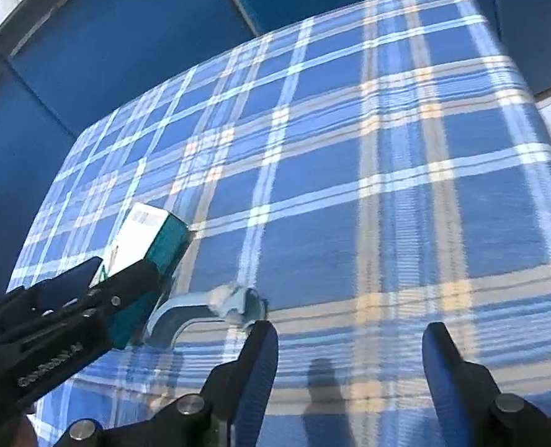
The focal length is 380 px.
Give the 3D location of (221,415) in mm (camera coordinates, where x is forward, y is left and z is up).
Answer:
(74, 13, -41)

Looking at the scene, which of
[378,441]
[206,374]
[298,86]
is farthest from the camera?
[298,86]

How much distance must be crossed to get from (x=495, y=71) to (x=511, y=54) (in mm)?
678

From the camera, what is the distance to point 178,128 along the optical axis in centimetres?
34.7

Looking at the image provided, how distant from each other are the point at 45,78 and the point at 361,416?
686 mm

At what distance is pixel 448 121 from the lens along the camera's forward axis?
0.188 metres

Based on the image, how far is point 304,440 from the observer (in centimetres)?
13.4

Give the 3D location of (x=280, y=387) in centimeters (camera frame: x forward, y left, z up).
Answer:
(15.3, 0.0, -7.0)

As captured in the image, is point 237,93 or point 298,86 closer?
point 298,86

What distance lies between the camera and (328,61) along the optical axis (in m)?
0.285

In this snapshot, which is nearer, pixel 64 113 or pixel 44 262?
pixel 44 262

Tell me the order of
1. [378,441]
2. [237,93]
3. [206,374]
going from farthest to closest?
[237,93] > [206,374] > [378,441]

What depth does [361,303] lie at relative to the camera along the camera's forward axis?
0.509 ft

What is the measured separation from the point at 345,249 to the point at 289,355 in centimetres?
5.6

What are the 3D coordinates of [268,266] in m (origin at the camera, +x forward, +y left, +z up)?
(0.194, 0.004, -0.022)

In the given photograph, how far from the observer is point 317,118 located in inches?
9.65

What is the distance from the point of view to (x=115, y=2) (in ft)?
1.608

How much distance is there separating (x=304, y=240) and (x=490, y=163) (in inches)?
3.95

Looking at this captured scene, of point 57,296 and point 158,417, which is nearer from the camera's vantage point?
point 158,417

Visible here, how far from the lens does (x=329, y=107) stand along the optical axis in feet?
0.807

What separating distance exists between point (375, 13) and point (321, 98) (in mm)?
128

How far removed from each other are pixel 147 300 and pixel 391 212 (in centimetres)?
15.0

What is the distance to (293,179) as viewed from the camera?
0.222 meters
